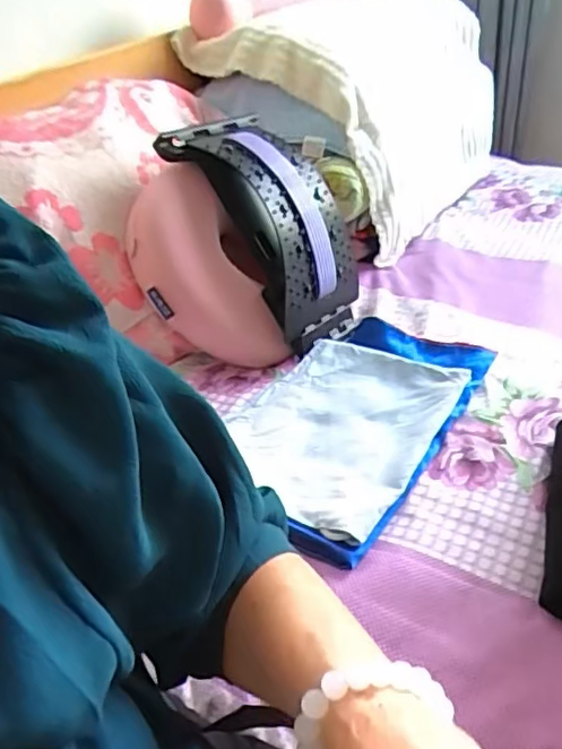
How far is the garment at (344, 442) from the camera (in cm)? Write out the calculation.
Edge pixels: (463, 344), (310, 555)
Real size ≈ 28.3 cm
Apparent size = √((463 − 310)² + (555 − 344)²) = 261 px
Focal length ≈ 660 px
Depth = focal length × real size ÷ apparent size = 660 × 28.3 ÷ 261 = 71.6 cm
